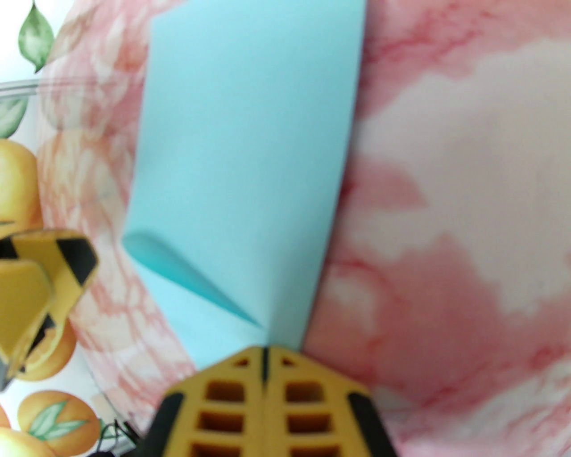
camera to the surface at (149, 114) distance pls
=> 113mm
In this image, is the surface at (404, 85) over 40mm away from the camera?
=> Yes
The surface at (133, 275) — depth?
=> 161mm
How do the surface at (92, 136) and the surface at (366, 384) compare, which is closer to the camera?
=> The surface at (366, 384)
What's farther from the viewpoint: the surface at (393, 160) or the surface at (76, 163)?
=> The surface at (76, 163)
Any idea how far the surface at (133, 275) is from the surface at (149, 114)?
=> 96mm
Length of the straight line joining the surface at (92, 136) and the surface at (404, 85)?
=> 193mm
